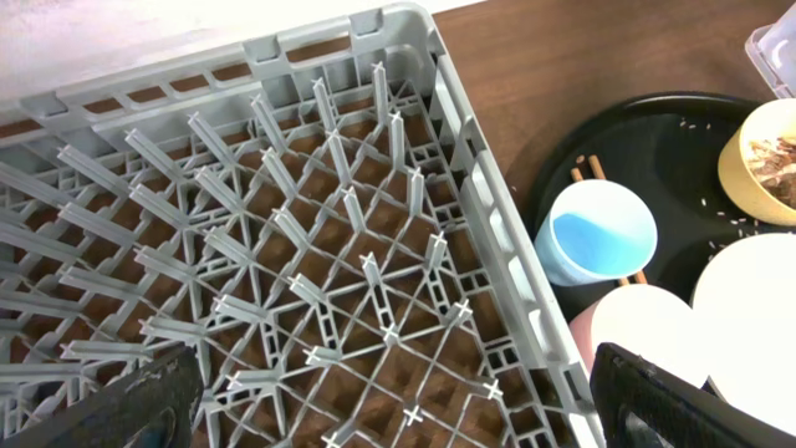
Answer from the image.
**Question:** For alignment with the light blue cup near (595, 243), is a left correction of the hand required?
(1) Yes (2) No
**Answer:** 2

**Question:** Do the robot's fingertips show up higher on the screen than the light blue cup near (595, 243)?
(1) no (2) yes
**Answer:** 1

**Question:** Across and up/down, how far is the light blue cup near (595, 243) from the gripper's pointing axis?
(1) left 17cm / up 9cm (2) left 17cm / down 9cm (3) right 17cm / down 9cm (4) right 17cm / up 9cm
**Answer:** 3

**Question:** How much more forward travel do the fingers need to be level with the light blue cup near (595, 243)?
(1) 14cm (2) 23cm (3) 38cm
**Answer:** 2

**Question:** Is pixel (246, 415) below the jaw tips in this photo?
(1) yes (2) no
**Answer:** 1

